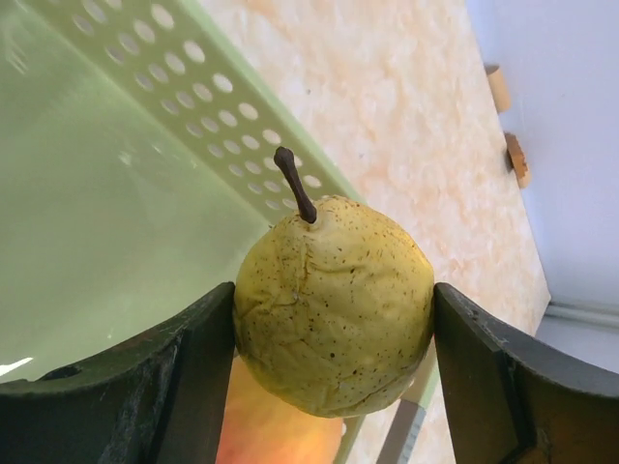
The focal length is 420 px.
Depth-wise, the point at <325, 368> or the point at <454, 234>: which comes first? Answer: The point at <325, 368>.
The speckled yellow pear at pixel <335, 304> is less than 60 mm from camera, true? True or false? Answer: False.
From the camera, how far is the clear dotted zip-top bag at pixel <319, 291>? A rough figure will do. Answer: No clear dotted zip-top bag in view.
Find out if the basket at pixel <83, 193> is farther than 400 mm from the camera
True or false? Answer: False.
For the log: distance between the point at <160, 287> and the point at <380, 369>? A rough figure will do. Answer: Around 148 mm.
